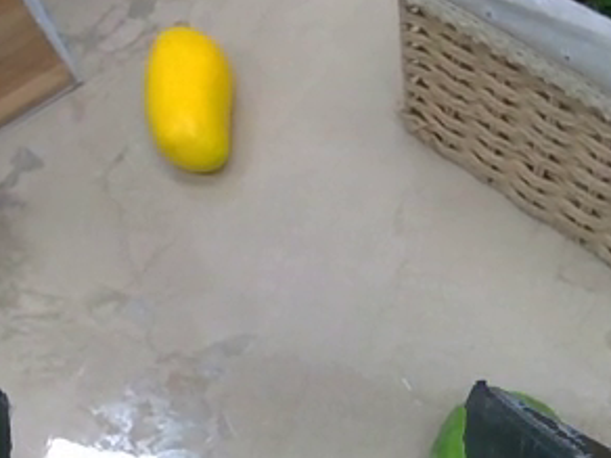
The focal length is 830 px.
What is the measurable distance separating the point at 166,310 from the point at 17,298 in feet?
0.388

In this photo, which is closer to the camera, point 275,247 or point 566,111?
point 566,111

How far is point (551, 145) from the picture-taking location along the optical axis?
48.1cm

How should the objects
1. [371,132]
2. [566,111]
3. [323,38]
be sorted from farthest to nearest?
[323,38] > [371,132] > [566,111]

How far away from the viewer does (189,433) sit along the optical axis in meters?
0.515

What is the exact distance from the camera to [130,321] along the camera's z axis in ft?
1.845

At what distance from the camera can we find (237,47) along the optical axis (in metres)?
0.667

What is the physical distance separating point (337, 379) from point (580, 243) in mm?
174

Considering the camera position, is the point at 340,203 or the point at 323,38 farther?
the point at 323,38

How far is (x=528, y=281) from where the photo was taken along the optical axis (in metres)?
0.527

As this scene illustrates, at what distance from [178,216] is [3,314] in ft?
0.484

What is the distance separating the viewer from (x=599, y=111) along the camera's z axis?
430 mm

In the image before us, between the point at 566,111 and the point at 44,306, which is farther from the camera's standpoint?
the point at 44,306

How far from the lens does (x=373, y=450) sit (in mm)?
491

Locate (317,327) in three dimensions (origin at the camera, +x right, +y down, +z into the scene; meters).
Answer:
(0.007, 0.065, 0.537)

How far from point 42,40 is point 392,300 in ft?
1.240

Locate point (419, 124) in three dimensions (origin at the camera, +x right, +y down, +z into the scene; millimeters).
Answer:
(76, -70, 576)

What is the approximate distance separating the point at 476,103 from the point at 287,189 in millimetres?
149

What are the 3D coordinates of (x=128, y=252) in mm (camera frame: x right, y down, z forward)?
(-129, 17, 591)

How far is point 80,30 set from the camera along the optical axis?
71.0 cm

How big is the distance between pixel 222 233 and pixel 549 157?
0.224 m

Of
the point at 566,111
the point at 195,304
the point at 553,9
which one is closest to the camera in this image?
the point at 553,9

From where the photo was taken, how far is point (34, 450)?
52.7 cm
